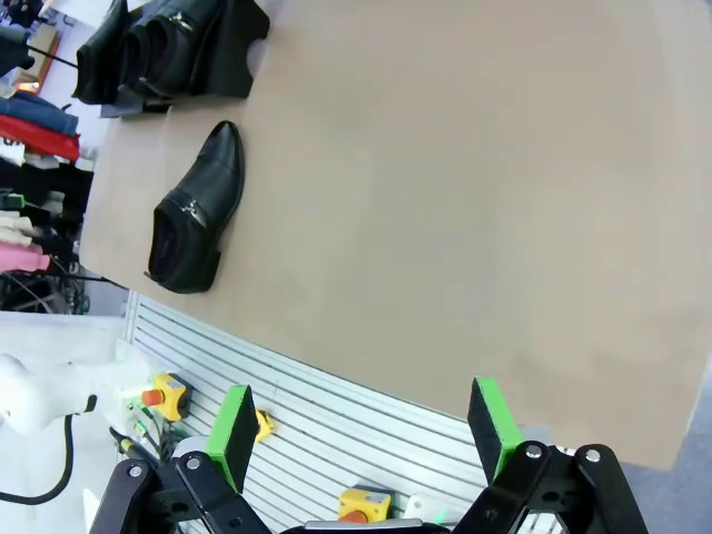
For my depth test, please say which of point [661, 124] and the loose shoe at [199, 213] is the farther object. loose shoe at [199, 213]
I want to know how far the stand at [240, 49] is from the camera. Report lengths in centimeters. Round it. 56
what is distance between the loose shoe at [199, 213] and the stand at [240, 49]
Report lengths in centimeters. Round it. 28
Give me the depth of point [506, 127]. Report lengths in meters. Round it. 0.42
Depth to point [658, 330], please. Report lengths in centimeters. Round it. 33
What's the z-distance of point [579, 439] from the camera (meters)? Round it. 0.36
